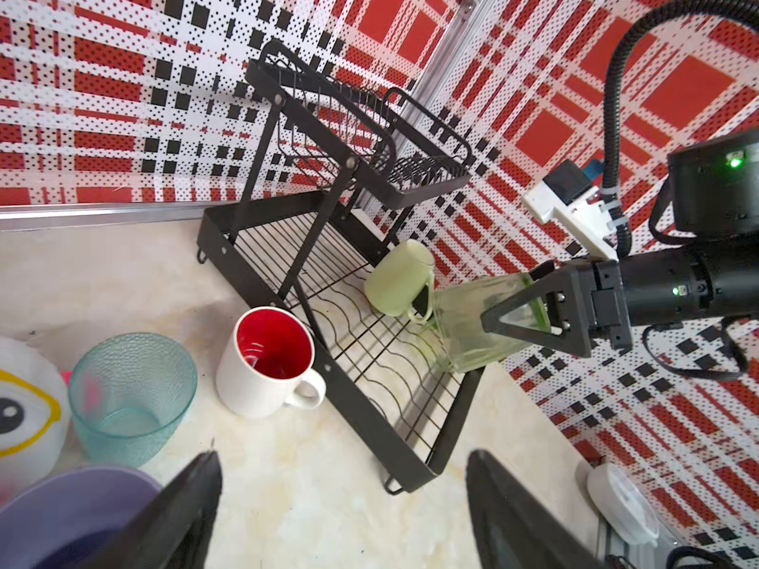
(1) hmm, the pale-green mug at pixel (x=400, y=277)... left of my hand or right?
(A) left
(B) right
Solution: (B) right
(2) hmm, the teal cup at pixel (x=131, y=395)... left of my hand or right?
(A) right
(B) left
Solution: (B) left
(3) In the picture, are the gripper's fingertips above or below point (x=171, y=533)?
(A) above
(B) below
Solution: (A) above
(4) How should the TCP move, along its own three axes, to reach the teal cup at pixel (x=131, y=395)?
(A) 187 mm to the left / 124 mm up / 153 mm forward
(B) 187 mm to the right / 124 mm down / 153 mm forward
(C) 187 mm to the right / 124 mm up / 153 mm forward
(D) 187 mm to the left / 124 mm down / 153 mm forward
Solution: (D) 187 mm to the left / 124 mm down / 153 mm forward
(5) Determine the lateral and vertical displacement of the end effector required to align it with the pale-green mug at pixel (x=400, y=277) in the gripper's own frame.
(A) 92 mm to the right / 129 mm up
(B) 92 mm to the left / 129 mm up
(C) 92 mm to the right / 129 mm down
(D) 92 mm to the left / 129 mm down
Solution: (C) 92 mm to the right / 129 mm down
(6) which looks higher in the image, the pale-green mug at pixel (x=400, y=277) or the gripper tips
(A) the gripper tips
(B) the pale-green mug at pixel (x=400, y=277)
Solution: (B) the pale-green mug at pixel (x=400, y=277)
